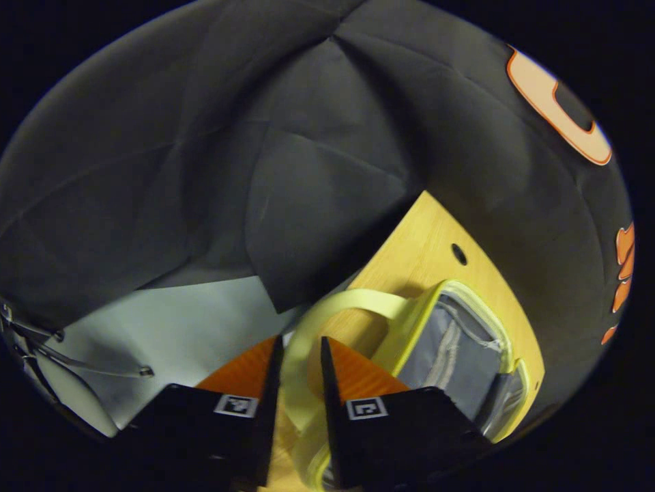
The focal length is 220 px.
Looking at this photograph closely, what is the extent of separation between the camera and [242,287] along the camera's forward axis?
797 mm

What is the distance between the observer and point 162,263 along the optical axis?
548 millimetres

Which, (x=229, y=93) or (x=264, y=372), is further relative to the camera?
(x=229, y=93)

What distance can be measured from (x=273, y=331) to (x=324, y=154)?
0.690 meters

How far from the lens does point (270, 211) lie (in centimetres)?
58.0

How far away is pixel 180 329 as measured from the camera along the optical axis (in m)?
0.576

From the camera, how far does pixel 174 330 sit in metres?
0.559

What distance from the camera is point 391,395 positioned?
63 mm

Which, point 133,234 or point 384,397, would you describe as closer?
point 384,397

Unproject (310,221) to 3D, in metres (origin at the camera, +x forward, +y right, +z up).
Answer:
(0.599, -0.046, 0.078)

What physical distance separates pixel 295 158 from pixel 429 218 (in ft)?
1.121

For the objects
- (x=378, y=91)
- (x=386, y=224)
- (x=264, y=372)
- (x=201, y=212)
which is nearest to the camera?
(x=264, y=372)

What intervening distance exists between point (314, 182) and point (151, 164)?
390 millimetres

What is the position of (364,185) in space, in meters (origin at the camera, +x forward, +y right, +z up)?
(0.535, 0.097, 0.175)

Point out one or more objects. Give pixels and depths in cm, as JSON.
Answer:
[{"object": "pale grey sheet", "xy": [177, 328], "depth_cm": 57.2}]

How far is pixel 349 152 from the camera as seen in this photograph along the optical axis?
1.570 feet

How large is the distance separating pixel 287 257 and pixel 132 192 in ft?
1.636

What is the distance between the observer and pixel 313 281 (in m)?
0.760
